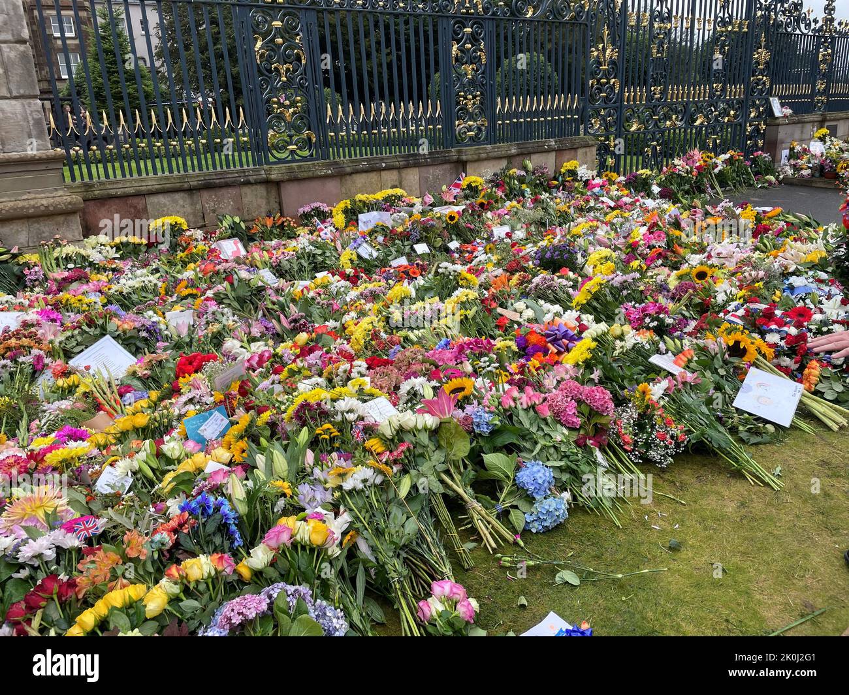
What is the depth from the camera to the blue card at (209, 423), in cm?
267.8
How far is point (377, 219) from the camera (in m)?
6.766
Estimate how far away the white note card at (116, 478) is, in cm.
231.1
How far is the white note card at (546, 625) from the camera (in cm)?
194.3
